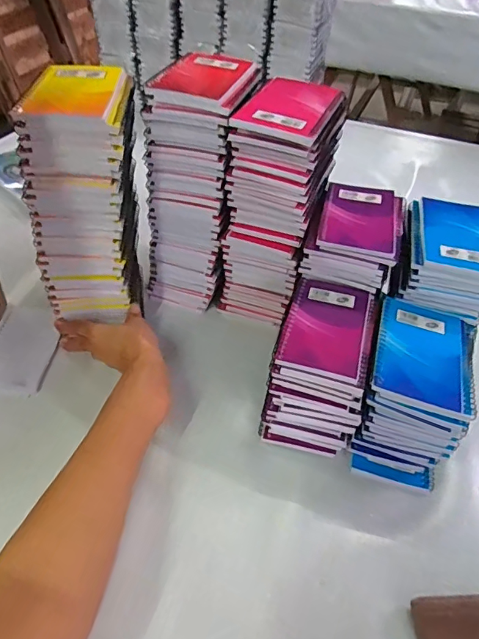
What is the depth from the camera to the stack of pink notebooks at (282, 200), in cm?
56.6
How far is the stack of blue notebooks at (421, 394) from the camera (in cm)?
49.5
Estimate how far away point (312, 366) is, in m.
0.469
